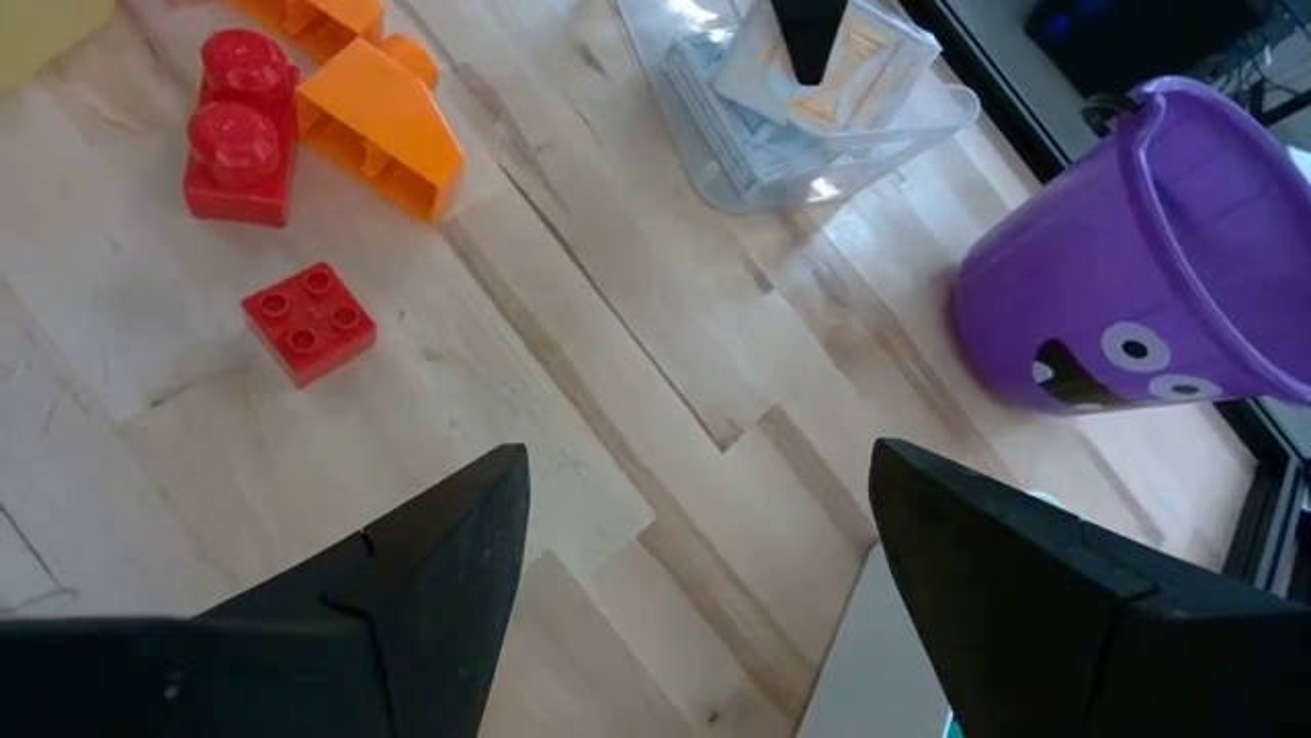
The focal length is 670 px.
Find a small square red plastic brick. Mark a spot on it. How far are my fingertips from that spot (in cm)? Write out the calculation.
Where the fingertips would meet: pixel (717, 478), depth ≈ 10.9 cm
Small square red plastic brick: pixel (316, 329), depth ≈ 23.1 cm
Forward = object depth - fingertip depth = 23.1 - 10.9 = 12.2 cm
Right of the fingertips ≈ -12.7 cm
Down from the fingertips ≈ -3.1 cm
Straight-line distance = √(forward² + right² + down²) = √(12.2² + (-12.7)² + (-3.1)²) = 17.9 cm
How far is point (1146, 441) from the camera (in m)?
0.437
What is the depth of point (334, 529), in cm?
23.0
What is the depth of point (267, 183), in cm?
24.0
